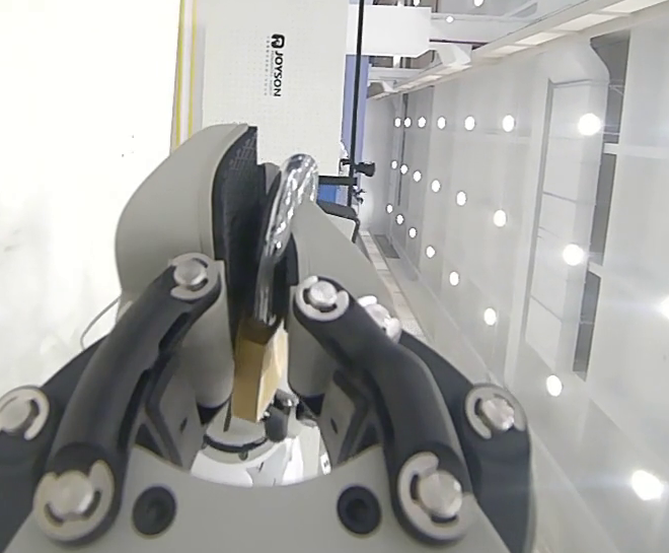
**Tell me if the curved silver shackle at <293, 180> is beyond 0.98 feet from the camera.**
no

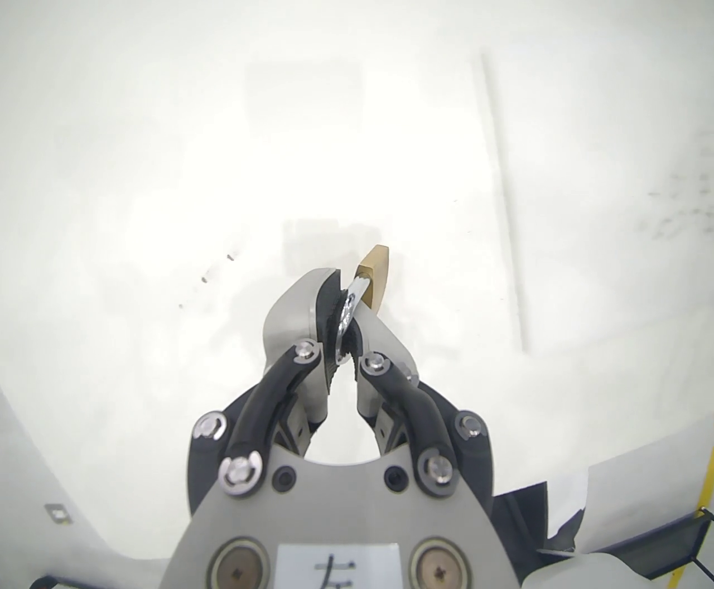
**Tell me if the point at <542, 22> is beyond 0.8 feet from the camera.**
no

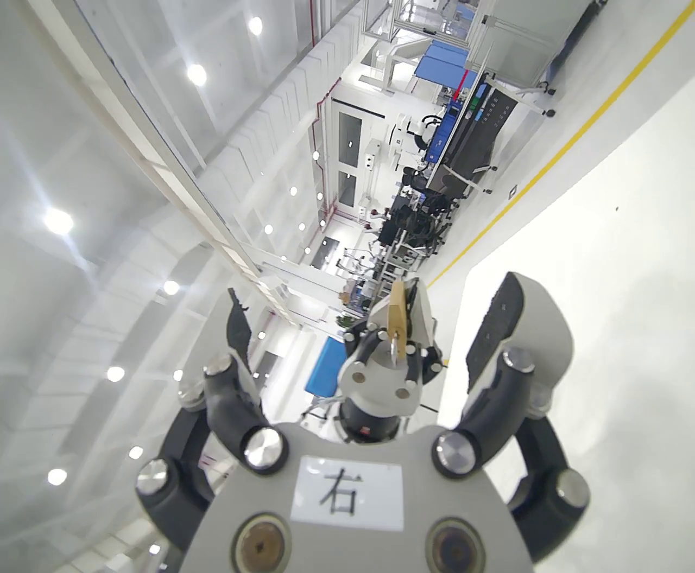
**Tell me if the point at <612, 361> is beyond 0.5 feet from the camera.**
yes

